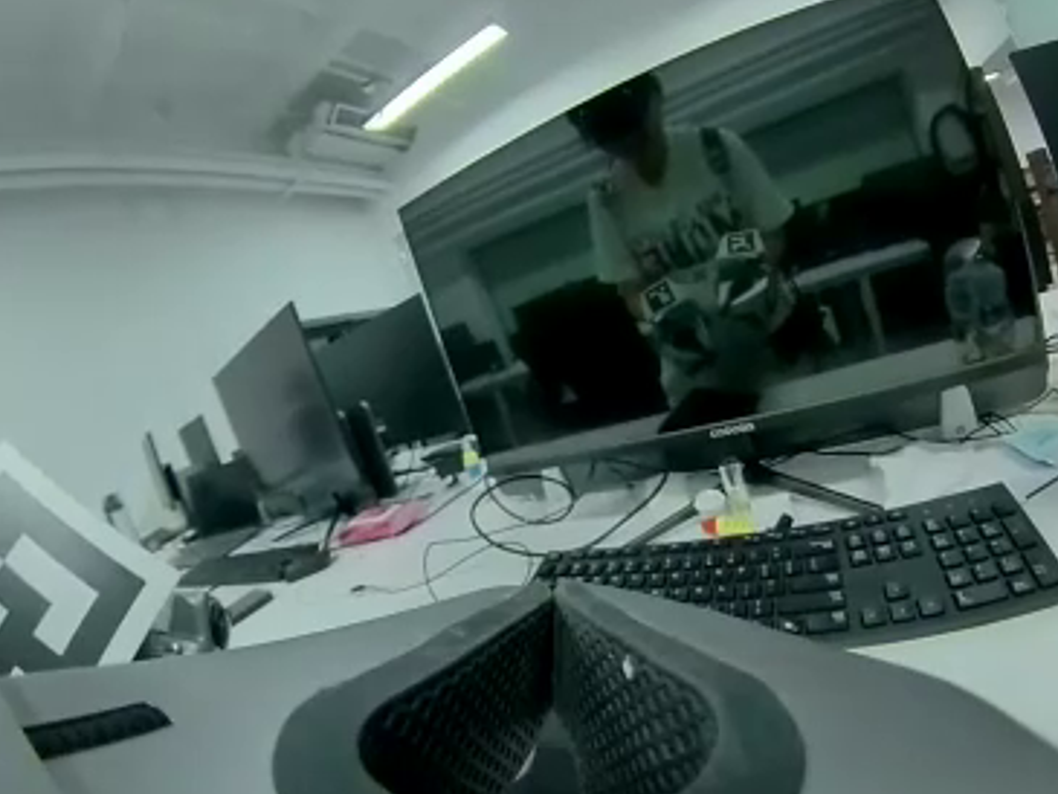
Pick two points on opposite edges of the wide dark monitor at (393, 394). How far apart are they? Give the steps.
Actual size ≈ 35.8 cm
Edges: (366, 320), (411, 443)
Size in pixels = √((411 - 366)² + (443 - 320)²) = 131 px
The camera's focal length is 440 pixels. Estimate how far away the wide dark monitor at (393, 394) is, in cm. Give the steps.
Distance from the camera = focal length × actual size / size in pixels = 440 × 35.8 / 131 = 120.2 cm
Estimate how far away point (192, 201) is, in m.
2.526
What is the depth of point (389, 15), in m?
2.472
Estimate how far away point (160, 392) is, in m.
2.182
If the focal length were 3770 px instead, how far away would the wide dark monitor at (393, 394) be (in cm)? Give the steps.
Distance from the camera = focal length × actual size / size in pixels = 3770 × 35.8 / 131 = 1030.3 cm
